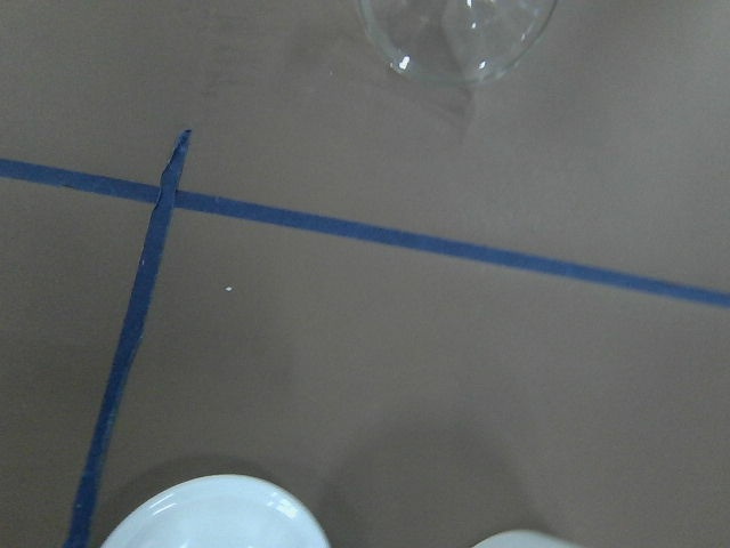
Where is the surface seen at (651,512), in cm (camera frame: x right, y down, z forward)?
(15.7, 12.8, 28.9)

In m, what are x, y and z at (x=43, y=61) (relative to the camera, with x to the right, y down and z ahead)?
(-0.171, -0.115, 0.281)

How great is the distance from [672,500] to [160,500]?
0.884 feet

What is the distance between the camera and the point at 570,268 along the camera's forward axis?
1.039 ft

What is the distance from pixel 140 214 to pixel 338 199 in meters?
0.103

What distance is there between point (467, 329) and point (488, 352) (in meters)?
0.017

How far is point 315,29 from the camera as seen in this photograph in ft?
1.058

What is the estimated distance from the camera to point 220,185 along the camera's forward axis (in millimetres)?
284

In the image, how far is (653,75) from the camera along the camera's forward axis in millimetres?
372

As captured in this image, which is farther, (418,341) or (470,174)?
(470,174)

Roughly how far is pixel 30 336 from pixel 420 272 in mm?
195

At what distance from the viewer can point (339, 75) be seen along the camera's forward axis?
318 mm

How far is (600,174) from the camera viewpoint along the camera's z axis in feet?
1.114

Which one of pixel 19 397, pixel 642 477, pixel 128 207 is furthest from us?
pixel 642 477

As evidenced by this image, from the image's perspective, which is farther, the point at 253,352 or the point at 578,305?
the point at 578,305

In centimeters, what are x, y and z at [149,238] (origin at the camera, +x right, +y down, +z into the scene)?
(-10.9, -2.0, 26.9)

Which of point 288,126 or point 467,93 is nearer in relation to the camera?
point 288,126

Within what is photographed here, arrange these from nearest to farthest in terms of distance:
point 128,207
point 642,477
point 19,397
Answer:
point 19,397, point 128,207, point 642,477

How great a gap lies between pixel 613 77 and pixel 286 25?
0.729ft

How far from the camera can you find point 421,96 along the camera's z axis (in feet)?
1.069

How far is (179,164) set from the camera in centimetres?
28.2

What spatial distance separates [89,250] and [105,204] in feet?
0.082

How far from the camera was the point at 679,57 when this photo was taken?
38.1cm
